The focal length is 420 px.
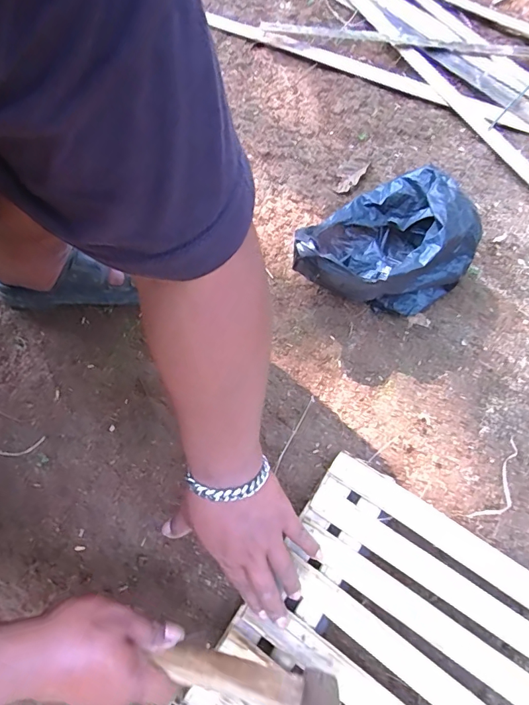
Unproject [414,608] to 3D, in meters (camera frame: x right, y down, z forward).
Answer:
(0.150, 0.256, 0.428)

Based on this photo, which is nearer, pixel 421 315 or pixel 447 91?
pixel 421 315

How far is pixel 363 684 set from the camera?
0.402m

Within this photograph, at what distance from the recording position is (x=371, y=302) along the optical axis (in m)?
0.557

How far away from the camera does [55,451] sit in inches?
20.22

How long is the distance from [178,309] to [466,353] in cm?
43.2

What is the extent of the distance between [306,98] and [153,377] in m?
0.519

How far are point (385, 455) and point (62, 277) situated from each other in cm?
44.6

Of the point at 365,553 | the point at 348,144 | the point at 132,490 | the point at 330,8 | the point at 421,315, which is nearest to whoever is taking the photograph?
the point at 365,553

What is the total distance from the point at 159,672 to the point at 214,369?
10.77 inches

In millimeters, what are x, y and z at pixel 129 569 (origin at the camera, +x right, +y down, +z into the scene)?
(-151, 241, 468)

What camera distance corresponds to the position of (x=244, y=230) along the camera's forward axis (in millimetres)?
228

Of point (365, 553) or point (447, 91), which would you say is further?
point (447, 91)

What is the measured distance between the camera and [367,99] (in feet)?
2.225

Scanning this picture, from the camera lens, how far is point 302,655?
16.22 inches

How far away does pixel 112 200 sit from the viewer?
0.572 ft

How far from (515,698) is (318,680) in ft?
0.644

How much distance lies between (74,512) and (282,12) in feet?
2.953

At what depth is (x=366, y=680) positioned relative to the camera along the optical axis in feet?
1.326

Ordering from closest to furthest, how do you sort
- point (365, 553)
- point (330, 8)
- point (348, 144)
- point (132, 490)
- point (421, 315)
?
point (365, 553), point (132, 490), point (421, 315), point (348, 144), point (330, 8)

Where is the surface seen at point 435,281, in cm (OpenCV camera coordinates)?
(21.2, -8.9, 53.0)

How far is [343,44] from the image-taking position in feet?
2.338
